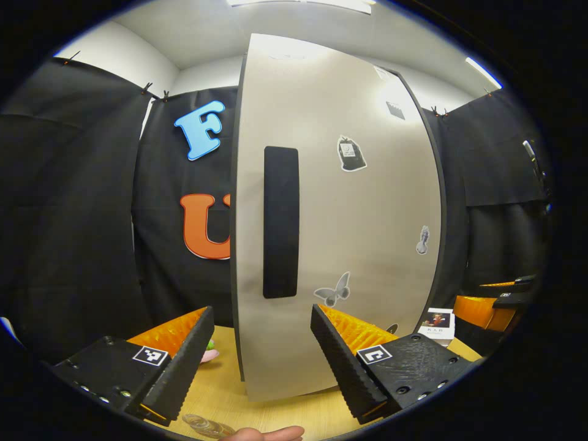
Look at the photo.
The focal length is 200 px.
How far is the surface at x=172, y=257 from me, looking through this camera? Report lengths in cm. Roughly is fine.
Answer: 69 centimeters
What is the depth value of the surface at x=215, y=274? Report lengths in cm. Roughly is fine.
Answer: 70 centimeters
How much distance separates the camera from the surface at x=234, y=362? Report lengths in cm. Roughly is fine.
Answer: 45 centimeters
